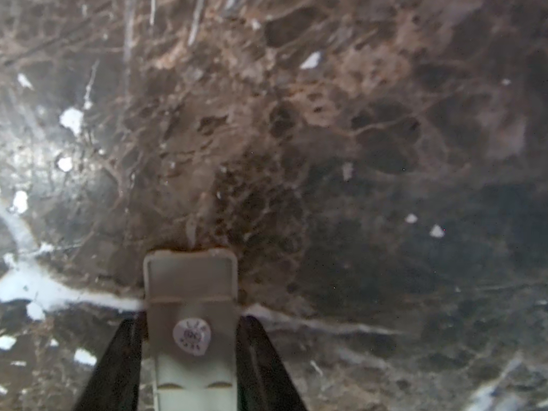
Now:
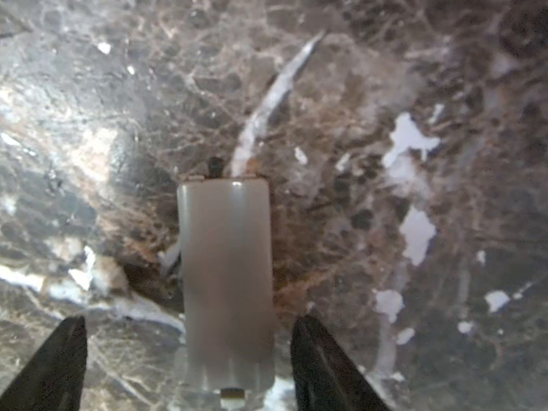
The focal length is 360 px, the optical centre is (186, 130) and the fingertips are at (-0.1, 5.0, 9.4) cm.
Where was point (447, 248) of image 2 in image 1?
out of view
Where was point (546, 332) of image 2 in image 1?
[142, 131]
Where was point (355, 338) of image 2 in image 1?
out of view
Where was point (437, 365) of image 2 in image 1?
[72, 217]
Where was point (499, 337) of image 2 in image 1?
[104, 157]
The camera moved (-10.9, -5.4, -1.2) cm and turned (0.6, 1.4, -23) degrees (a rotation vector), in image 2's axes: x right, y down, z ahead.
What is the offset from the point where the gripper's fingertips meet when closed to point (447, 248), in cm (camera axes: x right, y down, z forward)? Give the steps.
In image 1: out of view, so can't triangulate
Depth by eye ≈ 9.3 cm
Right of the camera ≈ 6.8 cm
Down from the camera ≈ 2.9 cm
From the fingertips = (right, down, depth) - fingertips = (6.8, 2.9, 9.3) - (-0.1, 5.0, 9.4) = (6.9, -2.1, -0.1) cm
Would the fingertips close on that exact spot? no
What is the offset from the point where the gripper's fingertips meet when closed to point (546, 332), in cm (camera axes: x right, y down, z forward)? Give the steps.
In image 1: (142, 131)
Lens distortion: small
Corrected for the turn = (142, 131) rotated by (-0.6, -1.4, 23) degrees = (136, 116)
Disparity in x = 136 - 546 = -410 px
Pixels from centre = 136 - 186 = -50 px
Depth = (focal length · move right - pixels from centre · move ahead) / disparity = (360 · (-10.9) - (-50) · (-1.2)) / (-410) = (-3924 - 60) / (-410) = -3984 / (-410) = 9.7 cm
Right of the camera ≈ 9.8 cm
Down from the camera ≈ 5.1 cm
From the fingertips = (right, down, depth) - fingertips = (9.8, 5.1, 9.7) - (-0.1, 5.0, 9.4) = (9.9, 0.1, 0.3) cm
Would the fingertips close on that exact spot? no
